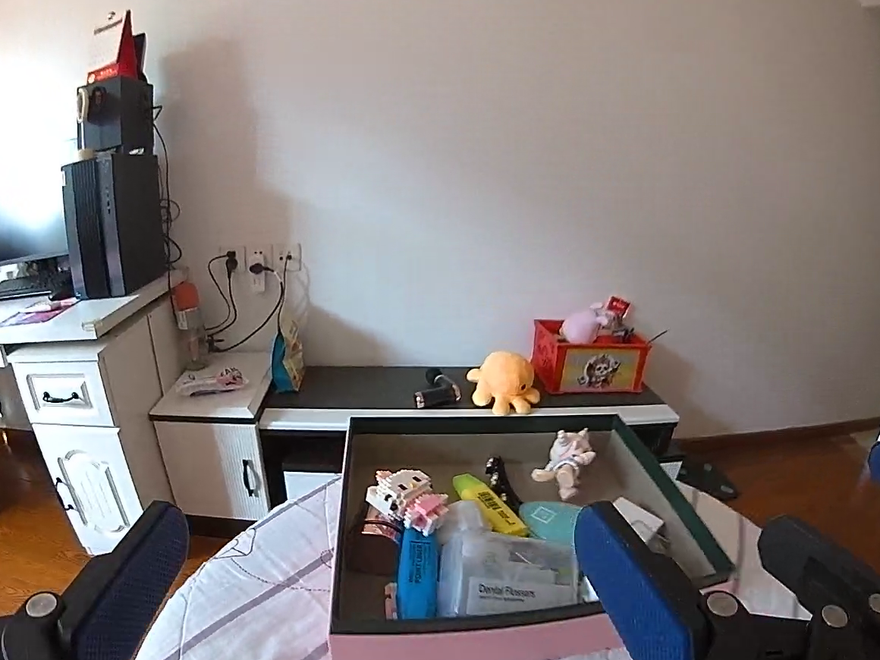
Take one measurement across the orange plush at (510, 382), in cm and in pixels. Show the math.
Physical size ≈ 16.3 cm
Edges: (474, 390), (533, 378)
Apparent size = √((533 − 474)² + (390 − 378)²) = 60 px
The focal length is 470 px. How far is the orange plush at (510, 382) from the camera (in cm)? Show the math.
Depth = focal length × physical size ÷ apparent size = 470 × 16.3 ÷ 60 = 127.7 cm
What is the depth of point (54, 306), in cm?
101.2
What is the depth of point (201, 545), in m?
1.252
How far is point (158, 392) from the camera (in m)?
1.176
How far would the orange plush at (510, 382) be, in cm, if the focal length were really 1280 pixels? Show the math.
Depth = focal length × physical size ÷ apparent size = 1280 × 16.3 ÷ 60 = 347.7 cm
